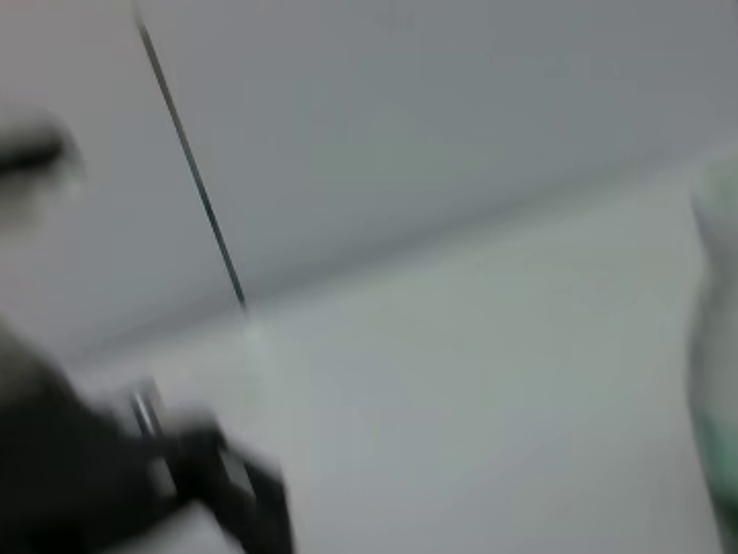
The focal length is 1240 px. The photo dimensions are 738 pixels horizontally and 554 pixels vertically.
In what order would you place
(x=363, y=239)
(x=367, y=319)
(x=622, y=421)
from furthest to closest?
(x=363, y=239), (x=367, y=319), (x=622, y=421)

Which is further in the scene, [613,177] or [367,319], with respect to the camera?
[613,177]

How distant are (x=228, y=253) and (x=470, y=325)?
8.51 inches

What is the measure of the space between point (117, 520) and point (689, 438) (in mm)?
270

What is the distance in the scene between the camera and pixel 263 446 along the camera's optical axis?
665 mm

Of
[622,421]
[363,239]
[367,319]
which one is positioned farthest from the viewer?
[363,239]

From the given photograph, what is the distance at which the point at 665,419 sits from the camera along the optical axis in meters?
0.57

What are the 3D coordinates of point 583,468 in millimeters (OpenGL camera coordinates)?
(96, -86, -556)

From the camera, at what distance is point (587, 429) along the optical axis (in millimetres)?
586

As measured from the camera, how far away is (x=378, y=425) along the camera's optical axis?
25.51 inches

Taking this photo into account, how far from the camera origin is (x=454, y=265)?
0.82 meters

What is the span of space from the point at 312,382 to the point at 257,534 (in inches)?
12.42

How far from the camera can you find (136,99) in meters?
0.82

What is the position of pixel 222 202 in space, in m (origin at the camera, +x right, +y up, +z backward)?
(-0.100, 0.051, -0.858)

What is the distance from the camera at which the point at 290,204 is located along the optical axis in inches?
34.08

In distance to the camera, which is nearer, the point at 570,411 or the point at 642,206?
the point at 570,411

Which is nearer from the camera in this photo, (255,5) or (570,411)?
(570,411)

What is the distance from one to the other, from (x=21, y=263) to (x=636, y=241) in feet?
1.33

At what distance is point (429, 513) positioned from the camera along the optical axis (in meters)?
0.56

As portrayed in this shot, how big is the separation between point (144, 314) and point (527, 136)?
0.971 feet

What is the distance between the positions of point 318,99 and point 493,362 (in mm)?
255

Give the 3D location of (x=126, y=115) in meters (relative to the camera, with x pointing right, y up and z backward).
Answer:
(-0.159, 0.106, -0.827)

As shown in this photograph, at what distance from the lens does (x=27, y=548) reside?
0.39m
